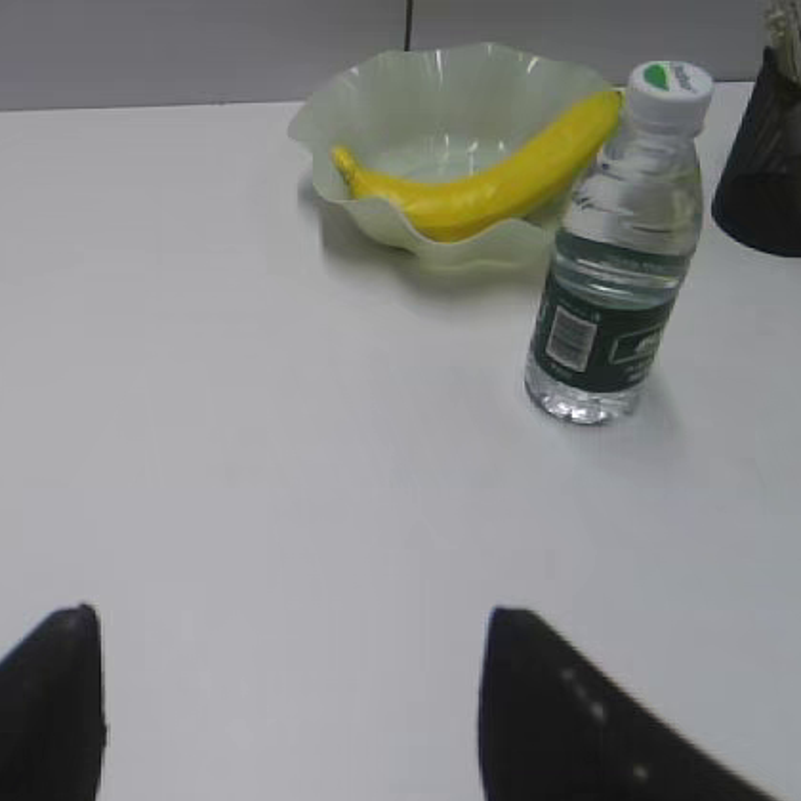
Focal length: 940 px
Planning a pinch grasp on the bottle: how wide is it, in inches?
Roughly 2.2 in.
For this image, determine the depth of the bottle. Answer in inches.
Roughly 15.3 in.
Roughly how long would you say the bottle is, in inches?
Roughly 6.7 in.
